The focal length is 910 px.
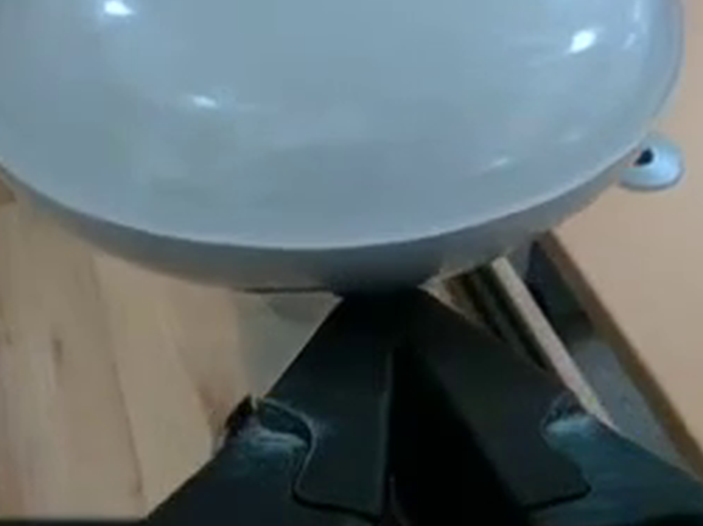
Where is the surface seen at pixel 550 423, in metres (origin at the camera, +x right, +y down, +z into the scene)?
(0.016, 0.012, 0.074)

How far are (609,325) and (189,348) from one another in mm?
286

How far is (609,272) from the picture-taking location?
662 mm

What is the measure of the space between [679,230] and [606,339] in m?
0.11

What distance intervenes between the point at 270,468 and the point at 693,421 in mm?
568

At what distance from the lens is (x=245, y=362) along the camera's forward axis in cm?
60.9

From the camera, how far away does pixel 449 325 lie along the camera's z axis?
9.5cm

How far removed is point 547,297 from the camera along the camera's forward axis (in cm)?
69.2

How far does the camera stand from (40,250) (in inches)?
26.17

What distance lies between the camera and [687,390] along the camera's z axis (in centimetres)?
60.0

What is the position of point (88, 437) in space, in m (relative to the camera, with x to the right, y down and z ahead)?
(-0.162, 0.106, 0.568)

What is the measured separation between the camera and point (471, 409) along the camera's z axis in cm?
7.6

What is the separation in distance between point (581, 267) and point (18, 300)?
0.40 meters

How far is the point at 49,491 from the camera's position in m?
0.55

